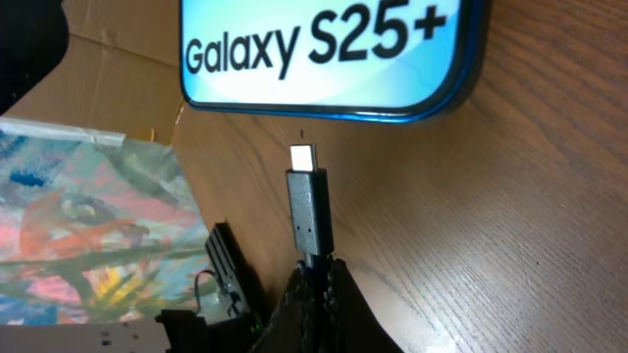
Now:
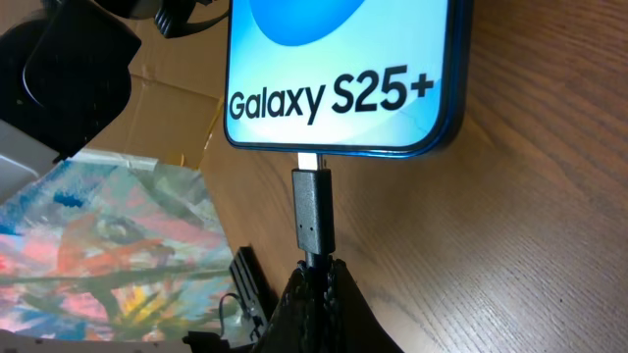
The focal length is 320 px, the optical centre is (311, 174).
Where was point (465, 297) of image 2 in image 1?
[444, 264]
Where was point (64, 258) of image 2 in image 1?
[27, 241]
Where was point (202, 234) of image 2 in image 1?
[177, 213]
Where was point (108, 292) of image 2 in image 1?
[79, 275]
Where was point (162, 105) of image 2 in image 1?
[127, 75]
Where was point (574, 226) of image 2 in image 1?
[553, 190]
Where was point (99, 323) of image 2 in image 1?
[71, 306]
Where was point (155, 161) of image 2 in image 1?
[122, 136]
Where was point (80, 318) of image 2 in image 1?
[51, 302]
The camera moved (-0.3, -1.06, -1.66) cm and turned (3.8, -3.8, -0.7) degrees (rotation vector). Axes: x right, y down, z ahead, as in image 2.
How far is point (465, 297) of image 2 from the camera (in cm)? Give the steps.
In image 1: (444, 264)
Lens distortion: small
Without the rotation = (444, 264) rotated by (-3.8, 3.8, 0.7) degrees = (472, 292)
Shift in x = 472 - 465 = 7 px, too small to triangulate
Estimated depth: about 29.6 cm
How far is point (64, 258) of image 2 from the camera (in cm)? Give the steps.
In image 1: (27, 241)
Lens distortion: small
Without the rotation = (27, 241) rotated by (-3.8, 3.8, 0.7) degrees = (58, 256)
Shift in x = 58 - 64 = -6 px, too small to triangulate
Estimated depth: about 86.5 cm
